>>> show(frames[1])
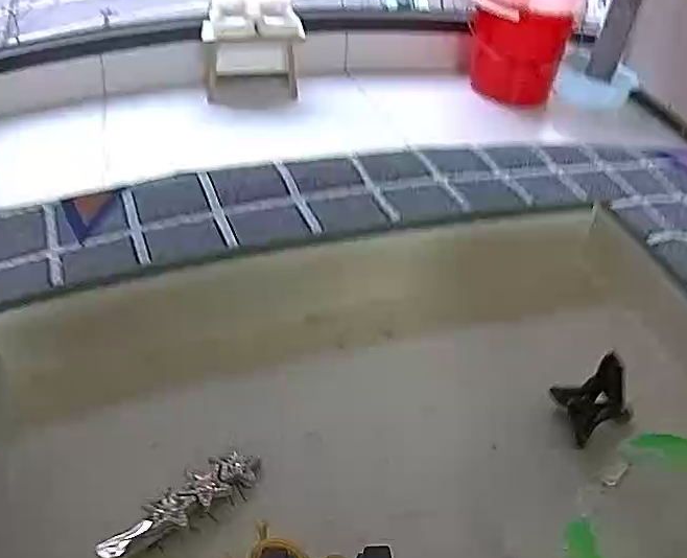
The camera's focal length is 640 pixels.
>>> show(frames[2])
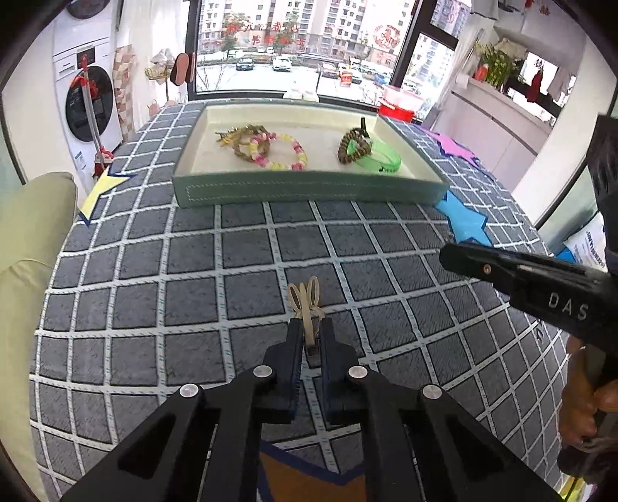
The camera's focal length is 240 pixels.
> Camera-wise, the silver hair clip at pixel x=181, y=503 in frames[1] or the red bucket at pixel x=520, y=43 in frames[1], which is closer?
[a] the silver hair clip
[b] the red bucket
[a] the silver hair clip
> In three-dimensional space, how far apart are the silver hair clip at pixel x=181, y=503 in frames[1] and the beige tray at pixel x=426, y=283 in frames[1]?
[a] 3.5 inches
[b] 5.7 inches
[b] 5.7 inches
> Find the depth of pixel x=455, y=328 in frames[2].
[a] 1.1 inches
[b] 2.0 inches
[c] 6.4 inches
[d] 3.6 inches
[c] 6.4 inches
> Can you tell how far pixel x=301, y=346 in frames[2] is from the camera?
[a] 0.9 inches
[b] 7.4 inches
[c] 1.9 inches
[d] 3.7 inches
[d] 3.7 inches
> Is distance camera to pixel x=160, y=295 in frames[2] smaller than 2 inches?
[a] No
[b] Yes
[a] No
